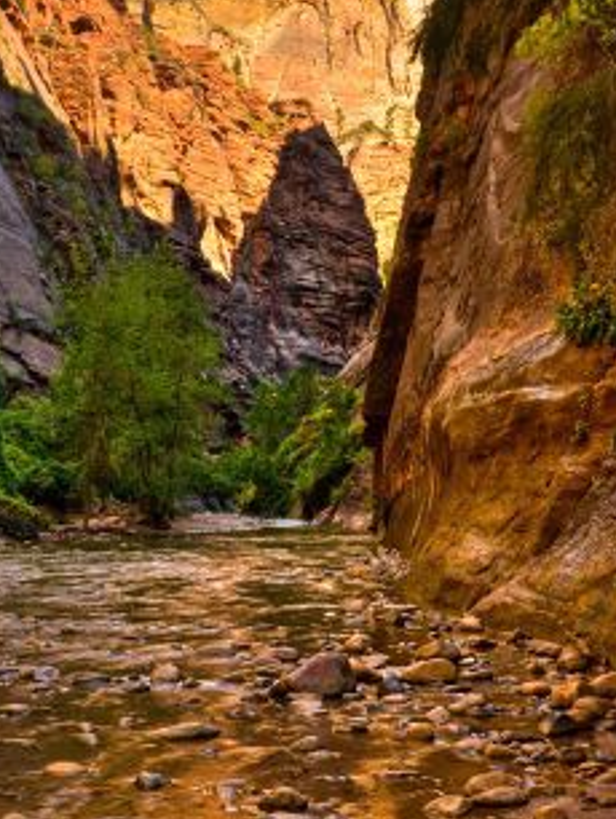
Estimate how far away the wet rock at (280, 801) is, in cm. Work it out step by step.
Endpoints: (258, 800), (308, 800)
Physical span ≈ 23.5 cm
Span in the image = 308 − 258 = 50 px
Focal length ≈ 1040 px
Distance from the camera = focal length × physical span ÷ span in the image = 1040 × 23.5 ÷ 50 = 488.8 cm
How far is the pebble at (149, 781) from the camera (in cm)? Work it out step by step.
Endpoints: (133, 783), (169, 783)
Physical span ≈ 18.4 cm
Span in the image = 169 − 133 = 36 px
Distance from the camera = focal length × physical span ÷ span in the image = 1040 × 18.4 ÷ 36 = 531.6 cm
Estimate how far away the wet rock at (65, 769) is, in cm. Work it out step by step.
Endpoints: (43, 769), (87, 769)
Physical span ≈ 23.3 cm
Span in the image = 87 − 43 = 44 px
Distance from the camera = focal length × physical span ÷ span in the image = 1040 × 23.3 ÷ 44 = 550.7 cm
